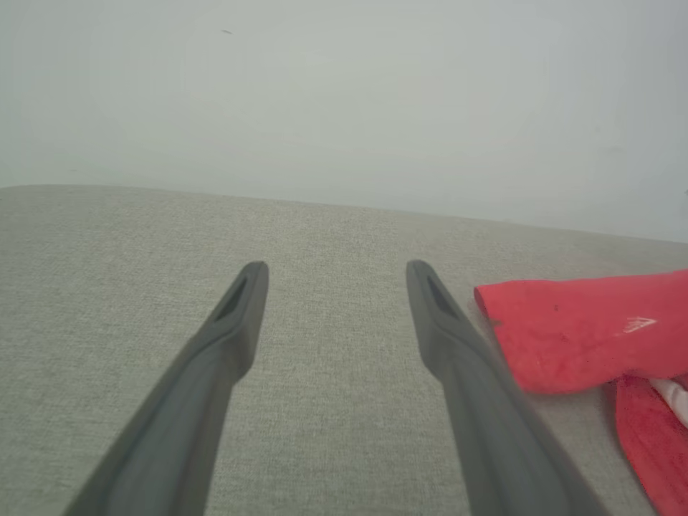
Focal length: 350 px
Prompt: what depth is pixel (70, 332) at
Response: 22.1 cm

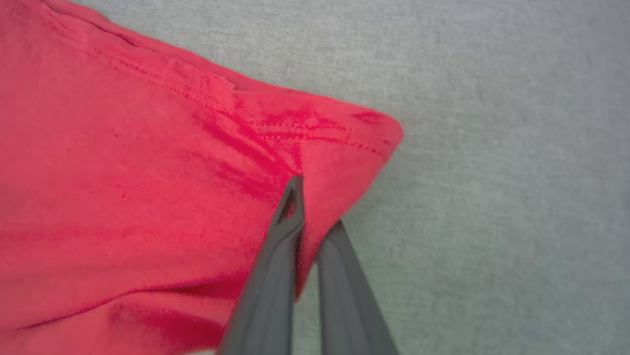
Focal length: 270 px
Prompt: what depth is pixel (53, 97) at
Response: 14.3 cm

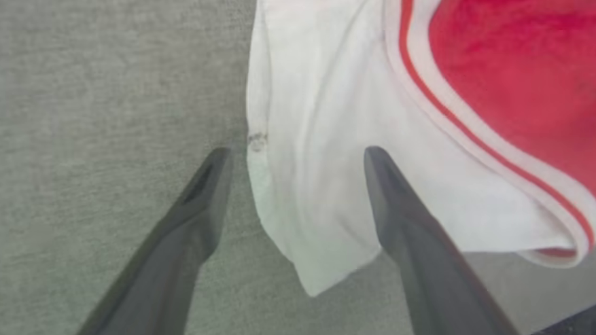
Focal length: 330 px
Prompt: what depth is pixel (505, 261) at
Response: 15.6 cm

